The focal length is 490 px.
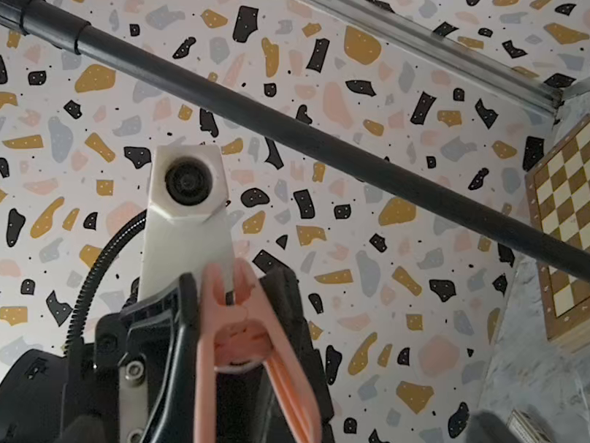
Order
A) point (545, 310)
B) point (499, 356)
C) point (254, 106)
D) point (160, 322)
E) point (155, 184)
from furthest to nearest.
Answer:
point (499, 356) → point (545, 310) → point (254, 106) → point (155, 184) → point (160, 322)

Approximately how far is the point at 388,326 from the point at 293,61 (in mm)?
407

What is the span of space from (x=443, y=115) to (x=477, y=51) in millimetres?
106

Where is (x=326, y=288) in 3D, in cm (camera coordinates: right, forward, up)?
(4.5, 75.7, -8.9)

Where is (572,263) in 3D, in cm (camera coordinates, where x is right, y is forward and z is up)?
(22.3, 40.7, -2.9)

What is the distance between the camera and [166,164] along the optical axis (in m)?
0.22

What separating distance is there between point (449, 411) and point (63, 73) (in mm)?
748

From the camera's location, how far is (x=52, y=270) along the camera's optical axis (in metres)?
0.71

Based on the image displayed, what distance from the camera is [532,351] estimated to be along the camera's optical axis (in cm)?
61.5

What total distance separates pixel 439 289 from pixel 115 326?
0.66 m

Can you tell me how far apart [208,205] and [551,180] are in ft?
1.82

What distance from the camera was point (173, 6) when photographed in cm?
73.0

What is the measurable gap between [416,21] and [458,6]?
0.275 ft

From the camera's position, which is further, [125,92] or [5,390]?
[125,92]

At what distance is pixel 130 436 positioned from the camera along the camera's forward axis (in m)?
0.18

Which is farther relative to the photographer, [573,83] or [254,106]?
[573,83]

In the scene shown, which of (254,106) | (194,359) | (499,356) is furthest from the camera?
(499,356)

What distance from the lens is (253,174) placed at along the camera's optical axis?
749mm

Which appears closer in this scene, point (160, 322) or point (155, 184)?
point (160, 322)

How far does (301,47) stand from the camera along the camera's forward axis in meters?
0.75

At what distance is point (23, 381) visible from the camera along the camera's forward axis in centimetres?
23.2

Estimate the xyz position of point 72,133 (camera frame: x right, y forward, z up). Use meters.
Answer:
(-0.336, 0.721, 0.126)

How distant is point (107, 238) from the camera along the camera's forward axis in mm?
724
